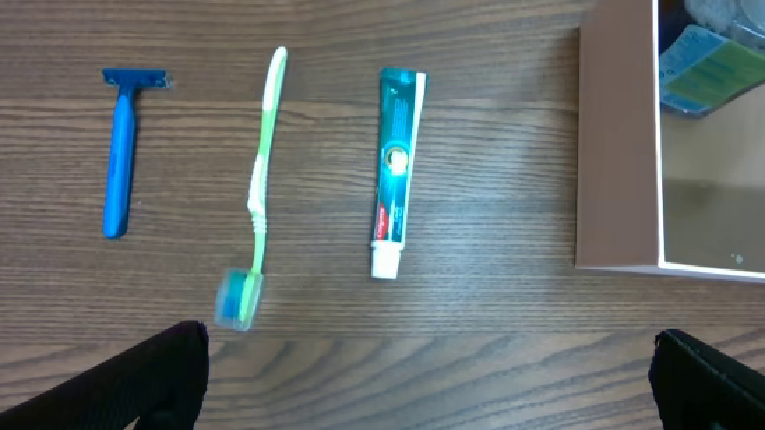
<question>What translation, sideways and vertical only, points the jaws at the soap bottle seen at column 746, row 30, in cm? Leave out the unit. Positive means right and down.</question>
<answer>+16.4, -4.1</answer>
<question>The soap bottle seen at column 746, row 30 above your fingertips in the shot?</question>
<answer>yes</answer>
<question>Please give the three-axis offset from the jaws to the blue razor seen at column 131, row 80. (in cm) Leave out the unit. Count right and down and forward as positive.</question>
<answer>-20.1, -0.2, +22.9</answer>
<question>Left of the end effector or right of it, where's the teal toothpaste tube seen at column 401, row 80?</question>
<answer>left</answer>
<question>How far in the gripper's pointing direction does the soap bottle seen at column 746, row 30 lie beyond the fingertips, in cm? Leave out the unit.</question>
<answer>17.6</answer>
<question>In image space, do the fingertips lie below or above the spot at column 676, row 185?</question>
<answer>below</answer>
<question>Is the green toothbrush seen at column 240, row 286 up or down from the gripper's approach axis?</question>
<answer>down</answer>
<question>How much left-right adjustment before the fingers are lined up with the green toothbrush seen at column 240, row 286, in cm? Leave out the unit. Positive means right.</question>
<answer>-11.8</answer>
